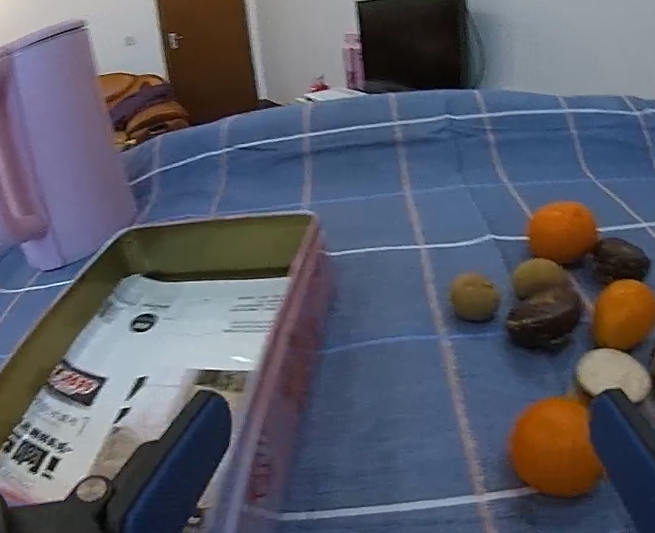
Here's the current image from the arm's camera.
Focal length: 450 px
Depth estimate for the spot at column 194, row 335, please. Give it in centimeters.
25.3 cm.
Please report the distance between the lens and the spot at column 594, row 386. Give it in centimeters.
The spot at column 594, row 386 sits about 14.1 cm away.
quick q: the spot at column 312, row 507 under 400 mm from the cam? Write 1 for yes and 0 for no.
1
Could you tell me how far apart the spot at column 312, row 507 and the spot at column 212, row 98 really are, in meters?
approx 4.430 m
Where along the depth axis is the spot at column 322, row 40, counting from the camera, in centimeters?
Somewhere near 277.2 cm.
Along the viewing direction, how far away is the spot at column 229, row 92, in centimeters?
Around 411.3 cm.
